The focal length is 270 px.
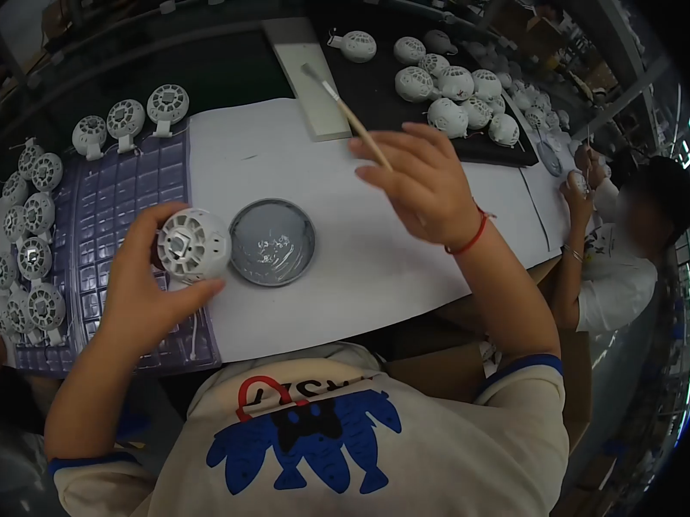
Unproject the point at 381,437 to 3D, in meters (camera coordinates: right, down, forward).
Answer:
(0.036, 0.155, 0.192)

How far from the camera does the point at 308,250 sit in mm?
305

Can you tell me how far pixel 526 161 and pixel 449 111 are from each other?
0.271 metres

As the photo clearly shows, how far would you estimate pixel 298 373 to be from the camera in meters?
0.326

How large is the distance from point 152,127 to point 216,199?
17.2 cm

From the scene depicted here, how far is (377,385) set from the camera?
25.5 cm

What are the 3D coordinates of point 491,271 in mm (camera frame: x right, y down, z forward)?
(155, 13, 249)

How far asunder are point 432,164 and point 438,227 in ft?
0.171

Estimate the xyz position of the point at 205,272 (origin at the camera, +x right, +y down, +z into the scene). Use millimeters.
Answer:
(-104, 11, 179)

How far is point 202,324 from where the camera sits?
254 mm

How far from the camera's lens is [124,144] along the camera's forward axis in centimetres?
25.2

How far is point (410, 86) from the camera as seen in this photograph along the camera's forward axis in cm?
33.7

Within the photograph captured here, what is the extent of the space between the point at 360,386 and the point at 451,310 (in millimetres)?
204

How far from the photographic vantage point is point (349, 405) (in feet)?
0.718

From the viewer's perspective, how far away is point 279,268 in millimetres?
287

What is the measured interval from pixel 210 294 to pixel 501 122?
50.3cm

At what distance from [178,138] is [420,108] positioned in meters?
0.379

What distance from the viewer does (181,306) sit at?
0.165 metres
